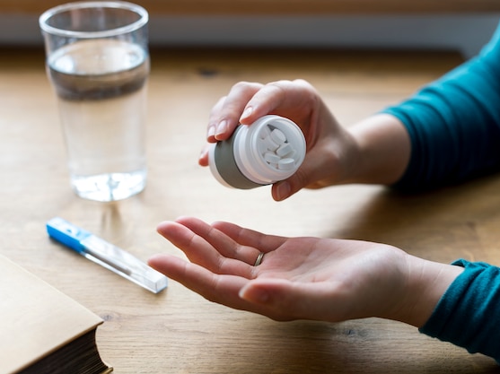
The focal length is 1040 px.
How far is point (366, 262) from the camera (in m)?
0.614
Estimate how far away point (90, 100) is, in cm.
75.3
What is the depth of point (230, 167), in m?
0.660
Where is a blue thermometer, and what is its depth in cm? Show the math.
Position in the image: (106, 255)
Endpoints: (47, 222), (165, 287)
Size in pixels = sqrt((165 - 47)^2 + (287 - 222)^2) = 135 px
True size ≈ 9.2 cm
Depth = focal length * true size / size in pixels = 1040 * 9.2 / 135 = 70.9 cm
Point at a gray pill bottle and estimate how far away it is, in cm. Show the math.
Position in the image: (258, 153)
Endpoints: (211, 170), (303, 136)
Size in pixels = sqrt((303 - 211)^2 + (170 - 136)^2) = 98 px
True size ≈ 6.2 cm
Depth = focal length * true size / size in pixels = 1040 * 6.2 / 98 = 65.8 cm
